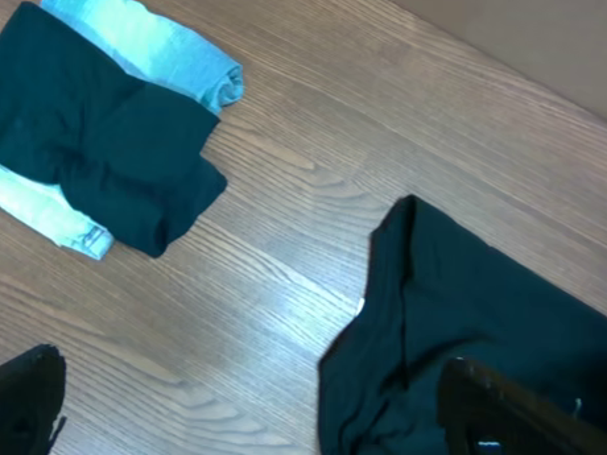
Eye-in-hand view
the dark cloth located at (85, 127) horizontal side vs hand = left
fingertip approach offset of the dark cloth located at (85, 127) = 0.368 m
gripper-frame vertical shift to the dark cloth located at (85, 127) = 0.038 m down
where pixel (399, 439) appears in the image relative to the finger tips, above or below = below
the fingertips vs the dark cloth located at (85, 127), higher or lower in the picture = lower
